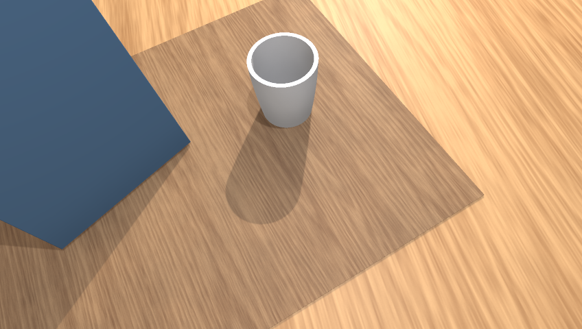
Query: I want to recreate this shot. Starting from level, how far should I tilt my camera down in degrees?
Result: Around 64°
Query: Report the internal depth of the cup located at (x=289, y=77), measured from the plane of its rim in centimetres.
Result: Around 4.9 cm
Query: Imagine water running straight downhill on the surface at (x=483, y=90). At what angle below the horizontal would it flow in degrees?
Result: Around 0°
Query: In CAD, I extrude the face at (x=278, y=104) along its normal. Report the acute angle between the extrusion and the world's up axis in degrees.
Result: Around 86°
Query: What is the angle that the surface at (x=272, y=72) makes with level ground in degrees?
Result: Around 85°
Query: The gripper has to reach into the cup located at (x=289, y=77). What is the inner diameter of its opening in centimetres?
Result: Around 4.4 cm
